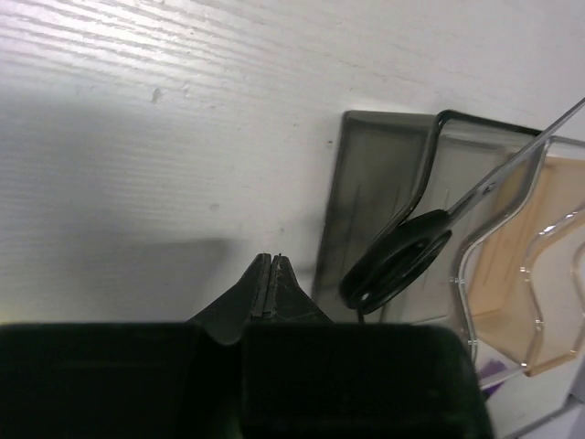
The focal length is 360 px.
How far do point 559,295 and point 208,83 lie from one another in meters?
0.45

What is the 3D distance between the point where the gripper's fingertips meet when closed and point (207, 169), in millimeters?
55

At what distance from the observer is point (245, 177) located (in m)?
0.18

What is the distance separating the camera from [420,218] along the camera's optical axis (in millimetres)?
159

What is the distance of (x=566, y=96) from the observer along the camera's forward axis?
0.931 ft

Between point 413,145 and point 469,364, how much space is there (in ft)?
0.68

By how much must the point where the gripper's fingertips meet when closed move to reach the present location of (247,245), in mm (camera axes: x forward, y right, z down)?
(40, -15, -5)

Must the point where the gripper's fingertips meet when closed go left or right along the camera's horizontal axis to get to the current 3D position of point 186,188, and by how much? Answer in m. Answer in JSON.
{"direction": "left", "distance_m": 0.040}

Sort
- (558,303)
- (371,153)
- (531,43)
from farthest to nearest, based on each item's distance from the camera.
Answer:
(558,303), (531,43), (371,153)

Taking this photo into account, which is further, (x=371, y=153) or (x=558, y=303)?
(x=558, y=303)

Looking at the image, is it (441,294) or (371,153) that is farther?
(441,294)

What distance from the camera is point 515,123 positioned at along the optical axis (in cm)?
26.4

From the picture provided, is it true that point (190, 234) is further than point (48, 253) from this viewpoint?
Yes

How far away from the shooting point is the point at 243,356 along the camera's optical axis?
0.04 metres

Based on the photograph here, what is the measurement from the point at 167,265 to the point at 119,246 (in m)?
0.02

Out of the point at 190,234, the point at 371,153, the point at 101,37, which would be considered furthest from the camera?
the point at 371,153

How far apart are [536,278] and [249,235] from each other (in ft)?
1.07

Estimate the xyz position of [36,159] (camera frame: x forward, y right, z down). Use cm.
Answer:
(13.4, -9.4, -2.4)

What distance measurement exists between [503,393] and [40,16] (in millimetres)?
525

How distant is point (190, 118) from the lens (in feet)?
0.51

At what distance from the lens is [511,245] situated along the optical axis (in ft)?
1.04

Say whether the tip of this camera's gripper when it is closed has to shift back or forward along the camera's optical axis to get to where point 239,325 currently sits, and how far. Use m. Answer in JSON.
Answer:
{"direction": "back", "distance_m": 0.071}

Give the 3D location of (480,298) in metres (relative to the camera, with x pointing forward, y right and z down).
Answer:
(0.320, 0.175, 0.068)

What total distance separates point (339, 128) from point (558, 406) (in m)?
0.60

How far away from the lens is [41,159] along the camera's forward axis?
0.14 meters

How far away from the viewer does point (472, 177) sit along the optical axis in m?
0.26

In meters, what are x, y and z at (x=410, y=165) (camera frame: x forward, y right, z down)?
(0.227, 0.079, -0.036)
